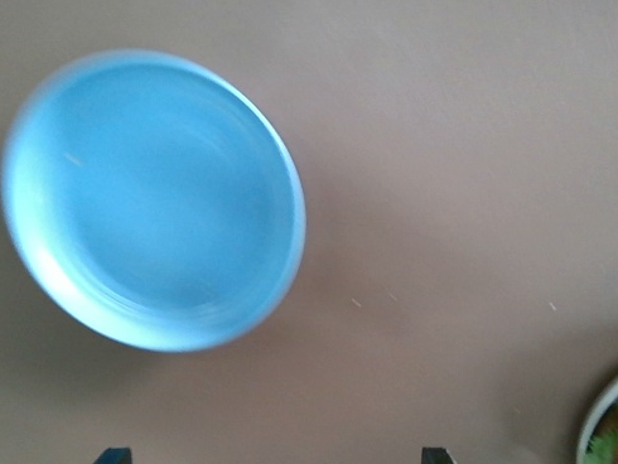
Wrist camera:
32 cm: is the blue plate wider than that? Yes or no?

no

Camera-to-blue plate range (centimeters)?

34.3

